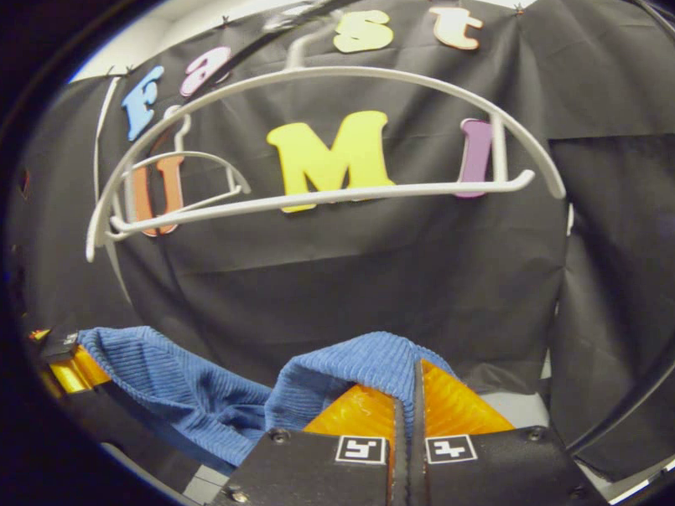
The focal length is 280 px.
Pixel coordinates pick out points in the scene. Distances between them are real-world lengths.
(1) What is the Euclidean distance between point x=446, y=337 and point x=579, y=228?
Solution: 0.694 meters
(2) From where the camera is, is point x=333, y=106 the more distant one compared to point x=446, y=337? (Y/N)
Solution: N
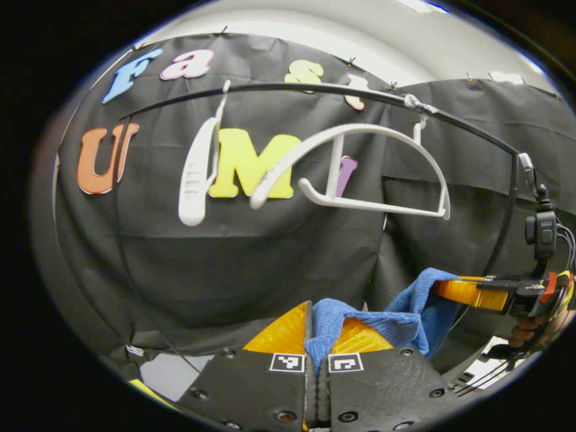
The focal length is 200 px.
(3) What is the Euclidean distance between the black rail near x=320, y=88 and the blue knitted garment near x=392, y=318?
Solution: 0.273 meters
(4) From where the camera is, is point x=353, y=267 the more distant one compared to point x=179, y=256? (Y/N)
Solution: Y
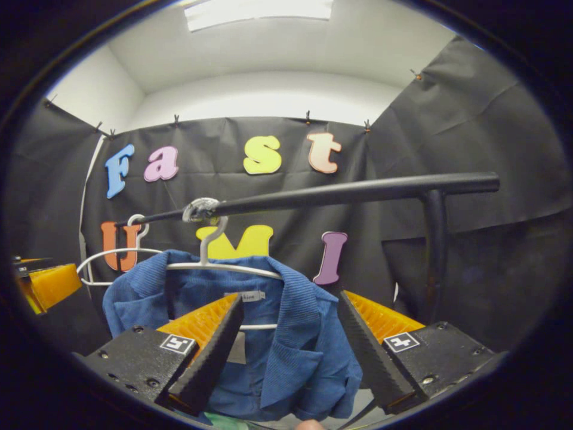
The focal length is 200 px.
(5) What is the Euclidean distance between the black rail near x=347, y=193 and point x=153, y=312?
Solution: 0.229 meters
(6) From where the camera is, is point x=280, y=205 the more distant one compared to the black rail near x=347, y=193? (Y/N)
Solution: Y
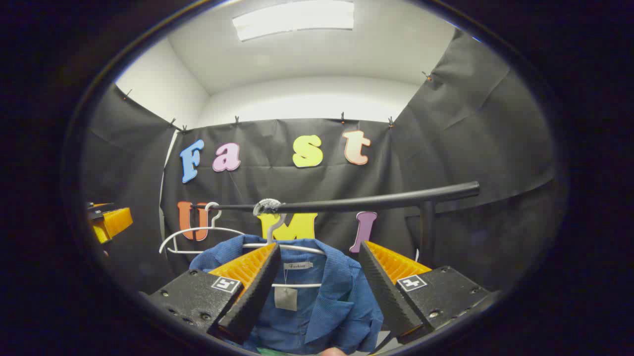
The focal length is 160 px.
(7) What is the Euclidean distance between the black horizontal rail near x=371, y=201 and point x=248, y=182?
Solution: 0.791 meters
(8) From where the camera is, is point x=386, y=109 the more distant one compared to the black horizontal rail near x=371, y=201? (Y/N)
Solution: Y
